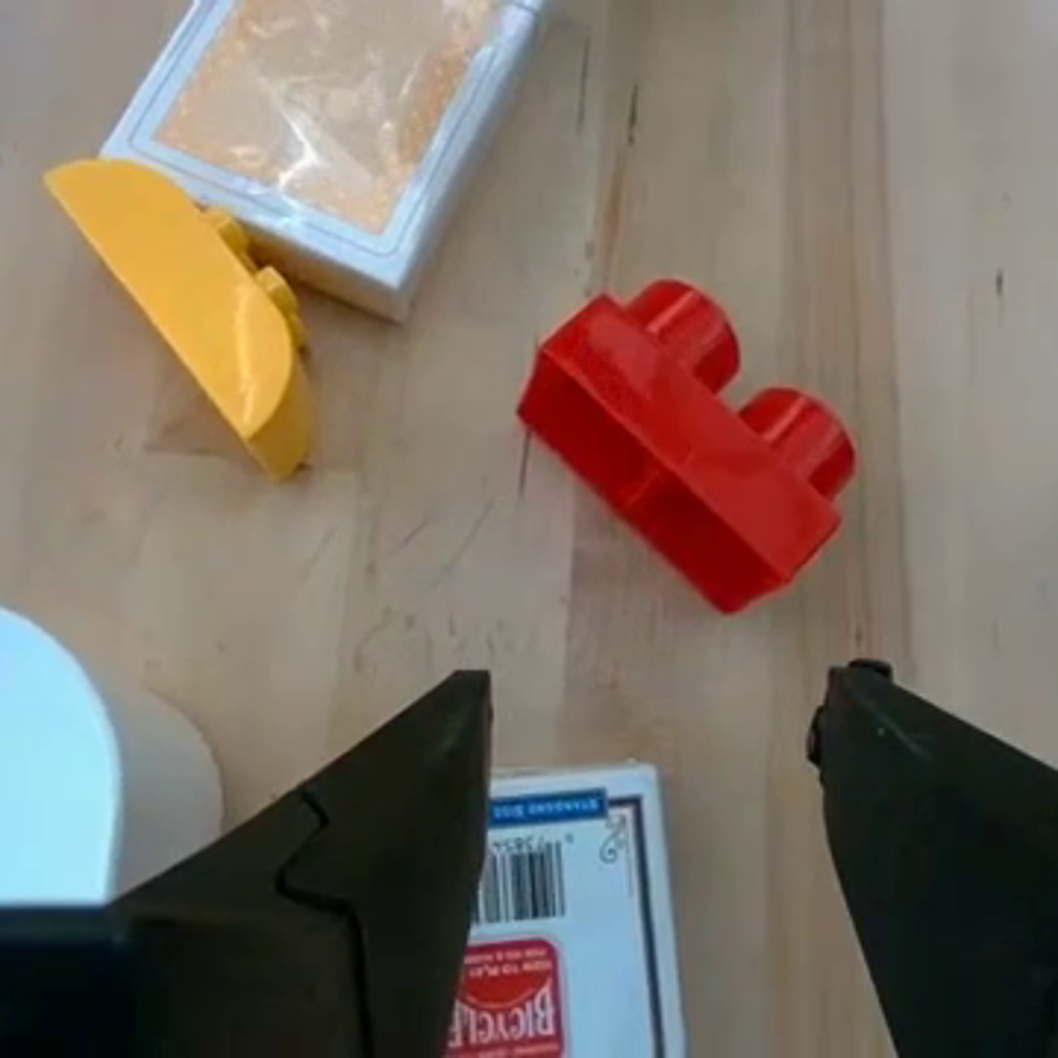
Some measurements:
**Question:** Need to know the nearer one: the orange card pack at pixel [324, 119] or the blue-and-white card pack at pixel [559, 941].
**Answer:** blue-and-white card pack

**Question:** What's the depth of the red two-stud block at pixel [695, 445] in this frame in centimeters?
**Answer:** 17.6

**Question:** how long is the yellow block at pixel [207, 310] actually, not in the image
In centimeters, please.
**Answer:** 6.1

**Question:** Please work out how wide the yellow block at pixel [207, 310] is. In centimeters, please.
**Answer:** 2.2

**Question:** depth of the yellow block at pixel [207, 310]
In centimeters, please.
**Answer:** 17.1

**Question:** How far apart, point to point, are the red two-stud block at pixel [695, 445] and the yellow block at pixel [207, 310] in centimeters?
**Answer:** 9.2

